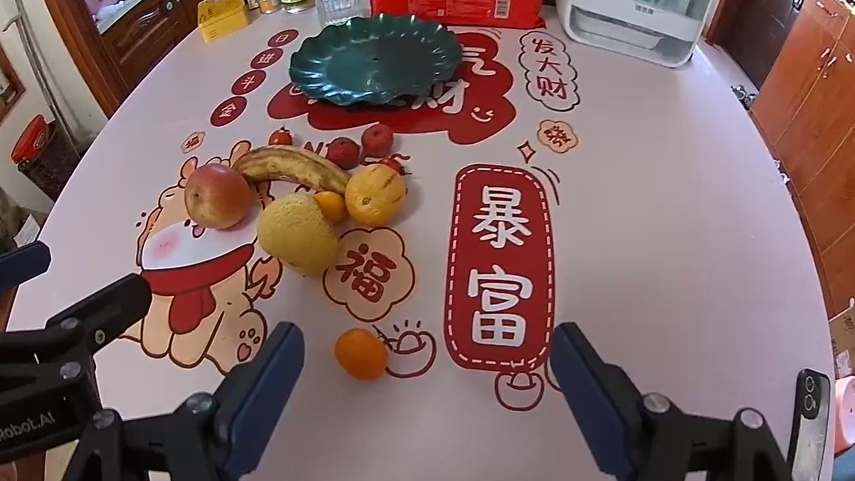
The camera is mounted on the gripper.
* **estimated width of the small orange at 359,352:** 4.2 centimetres
* **more remote of the red apple at 217,193 and the small orange at 359,352:** the red apple
